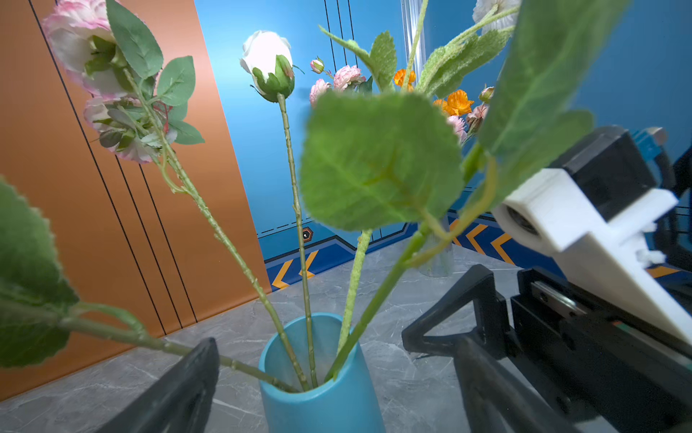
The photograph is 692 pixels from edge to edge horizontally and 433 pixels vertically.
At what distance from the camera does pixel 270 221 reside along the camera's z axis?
26.99 inches

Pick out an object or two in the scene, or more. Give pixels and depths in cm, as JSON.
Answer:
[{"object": "vase", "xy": [325, 407], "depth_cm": 13.9}]

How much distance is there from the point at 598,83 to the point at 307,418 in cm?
65.0

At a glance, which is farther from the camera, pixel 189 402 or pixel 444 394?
pixel 444 394

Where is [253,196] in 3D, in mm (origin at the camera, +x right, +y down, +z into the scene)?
(-227, -39, 657)

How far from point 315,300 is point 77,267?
526 millimetres

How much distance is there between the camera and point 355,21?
2.280 feet

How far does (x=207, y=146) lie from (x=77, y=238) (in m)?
0.33

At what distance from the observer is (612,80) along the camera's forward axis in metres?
0.41

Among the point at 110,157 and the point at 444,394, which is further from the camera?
the point at 110,157

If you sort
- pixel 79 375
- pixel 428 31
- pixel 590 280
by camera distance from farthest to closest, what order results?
pixel 428 31
pixel 79 375
pixel 590 280

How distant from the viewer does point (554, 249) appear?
0.339 ft

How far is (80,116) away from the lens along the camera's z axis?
0.49 meters

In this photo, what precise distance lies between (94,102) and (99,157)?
34.6 cm

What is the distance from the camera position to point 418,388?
352mm

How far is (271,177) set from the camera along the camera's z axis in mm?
667

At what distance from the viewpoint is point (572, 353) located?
127mm

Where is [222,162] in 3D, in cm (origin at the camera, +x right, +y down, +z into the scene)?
(-29.0, -11.7, 61.4)
